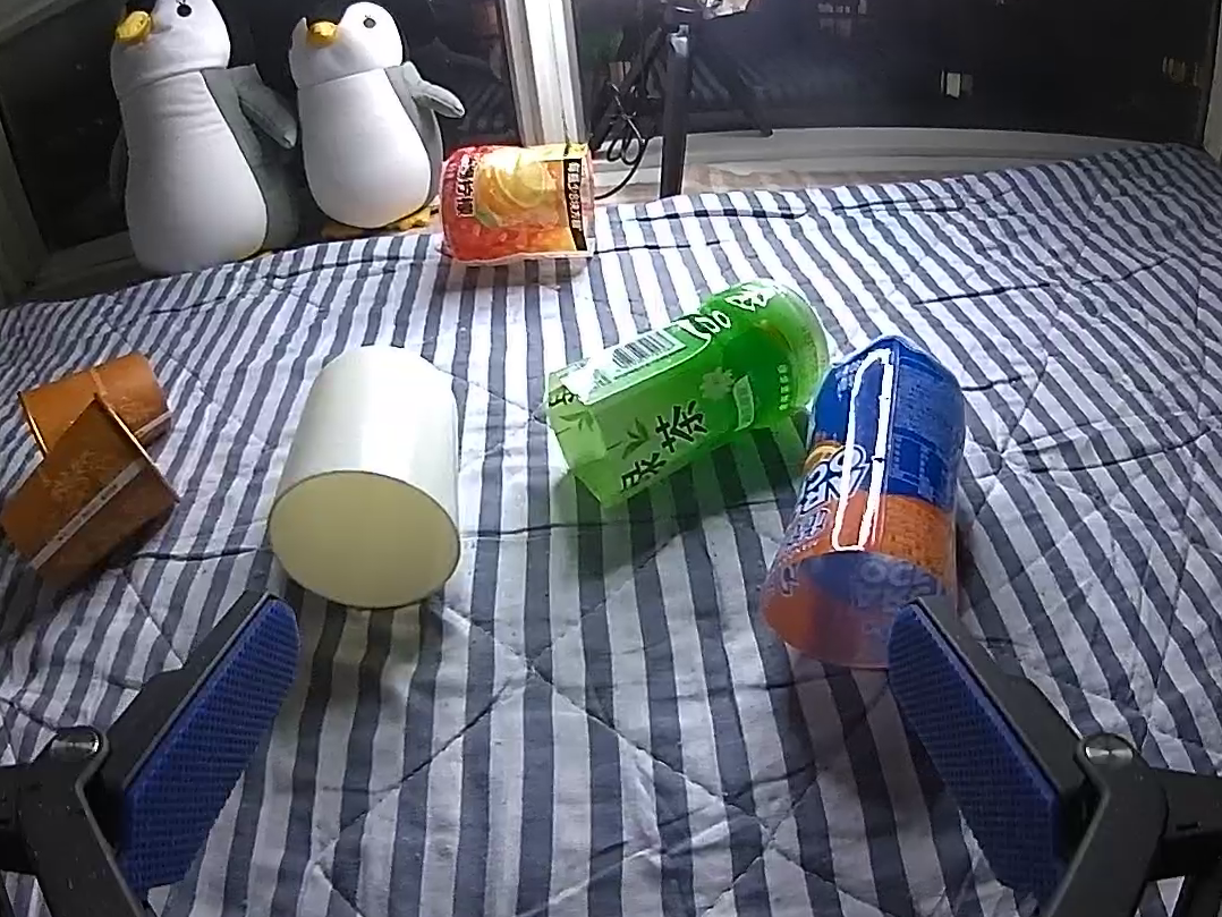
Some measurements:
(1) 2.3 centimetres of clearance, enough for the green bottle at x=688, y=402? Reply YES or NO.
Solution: NO.
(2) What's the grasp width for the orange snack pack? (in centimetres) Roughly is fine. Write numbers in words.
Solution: Ten centimetres.
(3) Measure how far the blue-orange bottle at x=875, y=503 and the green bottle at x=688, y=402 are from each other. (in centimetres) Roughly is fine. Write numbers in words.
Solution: Ten centimetres.
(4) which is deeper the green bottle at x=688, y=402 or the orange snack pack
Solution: The orange snack pack.
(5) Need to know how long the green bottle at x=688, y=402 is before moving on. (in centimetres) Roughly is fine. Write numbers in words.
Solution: Thirteen centimetres.
